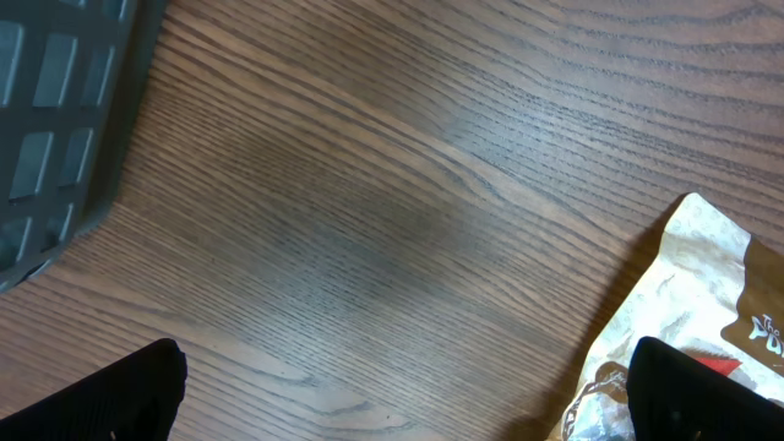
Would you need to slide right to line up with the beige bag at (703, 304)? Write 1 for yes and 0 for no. 1
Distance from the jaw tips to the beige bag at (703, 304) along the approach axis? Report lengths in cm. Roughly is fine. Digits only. 8
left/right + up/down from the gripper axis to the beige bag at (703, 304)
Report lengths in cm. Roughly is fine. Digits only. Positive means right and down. [15, 5]
